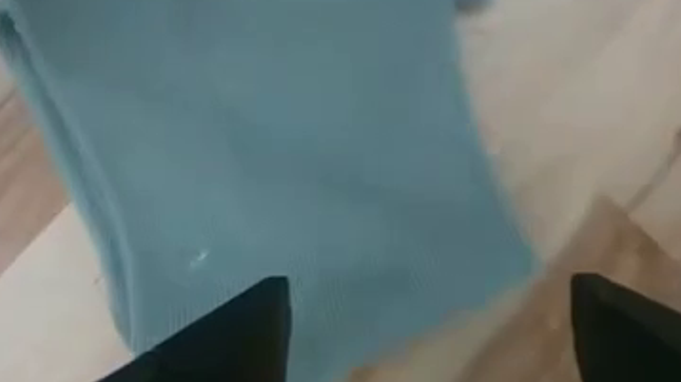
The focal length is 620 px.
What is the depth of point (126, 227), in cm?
15.2
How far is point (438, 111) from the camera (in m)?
0.153
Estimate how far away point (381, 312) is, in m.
0.153
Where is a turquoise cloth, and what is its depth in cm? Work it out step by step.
Pixel: (223, 14)
Edges: (51, 148), (463, 89)
Apparent size = √((463 − 51)² + (148 − 89)²) = 416 px
Physical size ≈ 10.4 cm
Depth = focal length × physical size ÷ apparent size = 620 × 10.4 ÷ 416 = 15.5 cm
